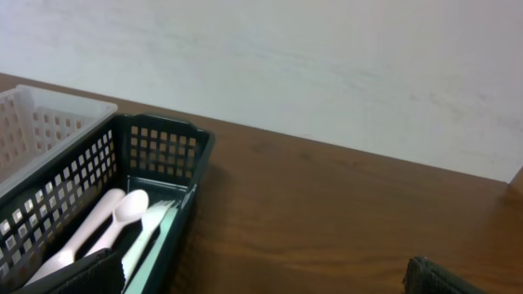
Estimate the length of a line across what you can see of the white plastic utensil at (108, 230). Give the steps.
True span ≈ 8.4 cm
Edge pixels: (85, 254), (146, 193)
Apparent span = √((146 - 85)² + (254 - 193)²) = 86 px
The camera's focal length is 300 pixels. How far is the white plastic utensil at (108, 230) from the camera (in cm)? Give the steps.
Distance from the camera = focal length × true span / apparent span = 300 × 8.4 / 86 = 29.3 cm
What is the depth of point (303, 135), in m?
0.620
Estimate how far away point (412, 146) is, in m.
0.622
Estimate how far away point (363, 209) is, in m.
0.443
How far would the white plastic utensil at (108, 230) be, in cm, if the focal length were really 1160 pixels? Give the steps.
Distance from the camera = focal length × true span / apparent span = 1160 × 8.4 / 86 = 113.3 cm
